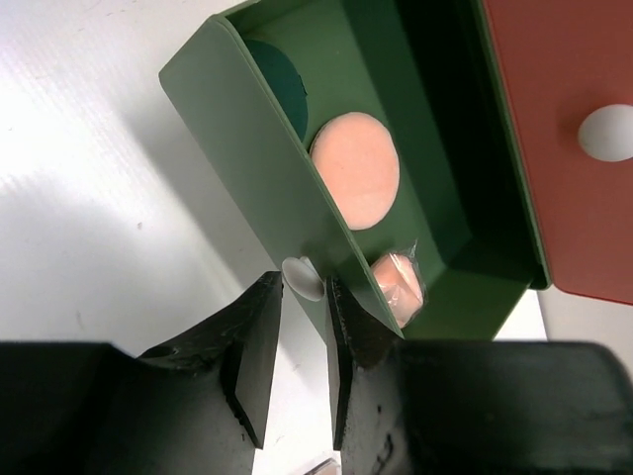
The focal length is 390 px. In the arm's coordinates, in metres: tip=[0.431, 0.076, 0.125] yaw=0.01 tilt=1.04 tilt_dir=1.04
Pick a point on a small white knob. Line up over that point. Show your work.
Small white knob: pixel (605, 134)
Where the gripper would land: (186, 261)
Error right in the picture ≈ 0.083 m
Error up in the picture ≈ 0.056 m
Picture right, in the arm's axes = (cos(yaw), sin(yaw)) = (cos(0.01), sin(0.01)) = (1.000, 0.010)
Picture up, in the arm's axes = (-sin(yaw), cos(yaw)) = (-0.010, 1.000)
Move = error right × picture right + error up × picture up = 0.083 × (1.000, 0.010) + 0.056 × (-0.010, 1.000) = (0.082, 0.057) m
New position = tip + move = (0.431, 0.076) + (0.082, 0.057) = (0.513, 0.133) m
Length of the move = √(0.082² + 0.057²) = 0.100 m
Lined up before moving (within 0.02 m)? 0.100 ≥ 0.02, so no
